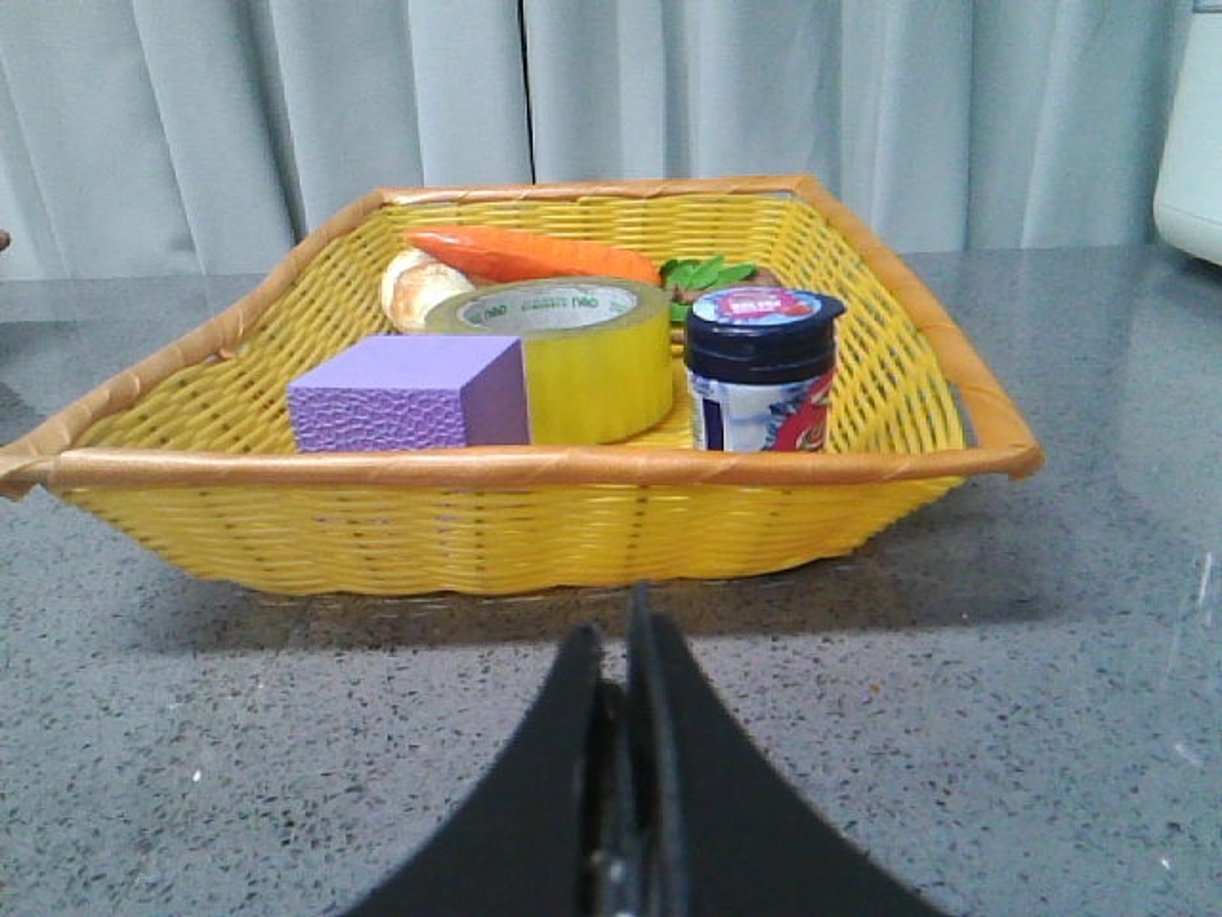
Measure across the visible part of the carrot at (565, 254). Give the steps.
Physical size ~ 11.8 cm
Opposite edges: (428, 253), (642, 255)
Size in pixels = sqrt((642 - 428)**2 + (255 - 253)**2) = 214 px
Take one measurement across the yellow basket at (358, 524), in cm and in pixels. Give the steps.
Physical size ~ 28.9 cm
Opposite edges: (62, 411), (985, 366)
Size in pixels = sqrt((985 - 62)**2 + (411 - 366)**2) = 924 px
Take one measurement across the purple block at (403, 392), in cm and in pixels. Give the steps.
Physical size ~ 8.0 cm
Opposite edges: (289, 392), (524, 392)
Size in pixels = 524 - 289 = 235 px
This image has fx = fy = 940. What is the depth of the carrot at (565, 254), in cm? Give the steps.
Depth = focal length * physical size / size in pixels = 940 * 11.8 / 214 = 51.8 cm
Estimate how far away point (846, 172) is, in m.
0.724
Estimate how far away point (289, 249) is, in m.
0.767
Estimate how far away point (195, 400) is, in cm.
35.3
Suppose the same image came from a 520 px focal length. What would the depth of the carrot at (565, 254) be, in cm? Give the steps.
Depth = focal length * physical size / size in pixels = 520 * 11.8 / 214 = 28.7 cm
